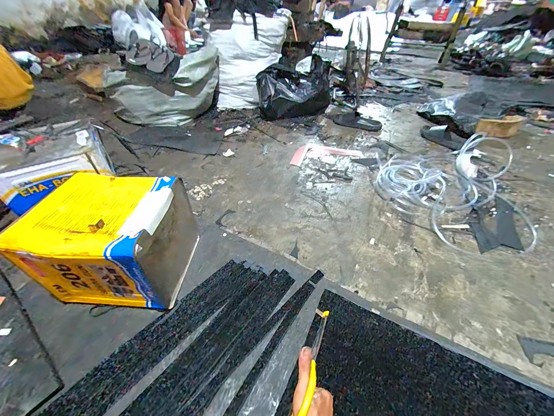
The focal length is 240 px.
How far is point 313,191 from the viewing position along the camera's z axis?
933 mm

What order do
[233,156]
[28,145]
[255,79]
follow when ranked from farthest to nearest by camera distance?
1. [255,79]
2. [233,156]
3. [28,145]

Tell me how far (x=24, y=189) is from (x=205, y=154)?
64.1 centimetres

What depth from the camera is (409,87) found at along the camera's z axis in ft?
6.206

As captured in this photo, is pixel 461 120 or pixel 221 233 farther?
pixel 461 120

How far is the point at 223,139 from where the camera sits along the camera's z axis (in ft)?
4.031

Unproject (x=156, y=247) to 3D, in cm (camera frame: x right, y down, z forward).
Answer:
(-25.0, 8.3, 48.8)

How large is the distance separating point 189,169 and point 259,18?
3.179 feet

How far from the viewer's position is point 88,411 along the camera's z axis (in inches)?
17.11

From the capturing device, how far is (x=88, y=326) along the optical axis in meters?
0.530

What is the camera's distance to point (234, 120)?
1380 mm

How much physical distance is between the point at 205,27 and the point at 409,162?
1358 millimetres

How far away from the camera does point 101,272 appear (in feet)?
1.534

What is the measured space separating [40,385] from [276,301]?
18.93 inches

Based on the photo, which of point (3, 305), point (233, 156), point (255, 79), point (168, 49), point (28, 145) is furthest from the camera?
point (255, 79)

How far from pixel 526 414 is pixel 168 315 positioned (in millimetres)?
748

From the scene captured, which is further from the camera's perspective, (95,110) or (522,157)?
(95,110)

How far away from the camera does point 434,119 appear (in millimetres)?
1400

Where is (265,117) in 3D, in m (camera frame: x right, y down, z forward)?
(-0.067, -0.541, 1.414)

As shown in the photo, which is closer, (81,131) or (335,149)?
(81,131)

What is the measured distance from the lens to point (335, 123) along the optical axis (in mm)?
1386

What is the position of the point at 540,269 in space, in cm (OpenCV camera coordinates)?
(77.1, 17.8, 68.7)

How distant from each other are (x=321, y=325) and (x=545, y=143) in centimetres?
155.2
